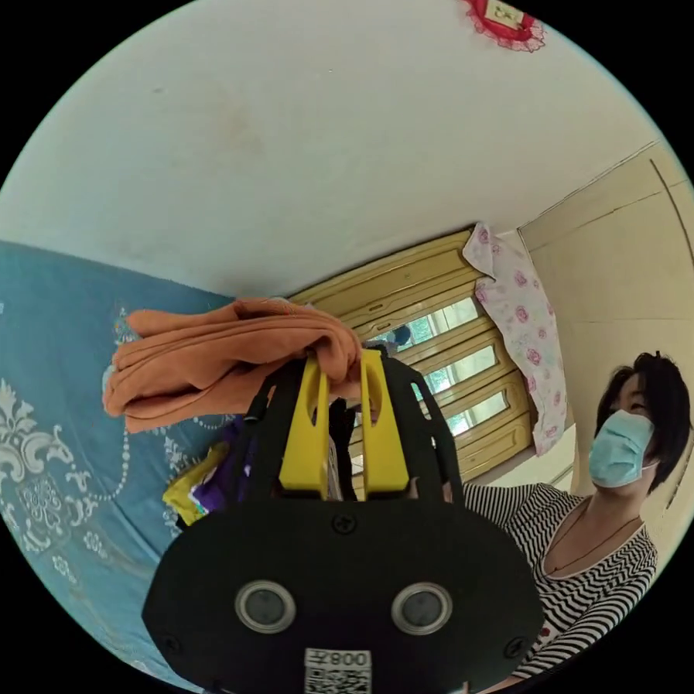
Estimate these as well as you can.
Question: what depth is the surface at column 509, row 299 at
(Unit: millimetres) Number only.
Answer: 1357

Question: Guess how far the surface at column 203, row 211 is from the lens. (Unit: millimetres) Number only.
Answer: 492

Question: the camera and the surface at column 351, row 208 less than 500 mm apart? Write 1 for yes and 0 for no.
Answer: 0

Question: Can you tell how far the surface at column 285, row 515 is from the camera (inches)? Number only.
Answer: 1.8

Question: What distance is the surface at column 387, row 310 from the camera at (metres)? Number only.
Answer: 1.475

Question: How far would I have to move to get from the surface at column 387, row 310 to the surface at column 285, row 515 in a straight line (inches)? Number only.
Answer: 58.7

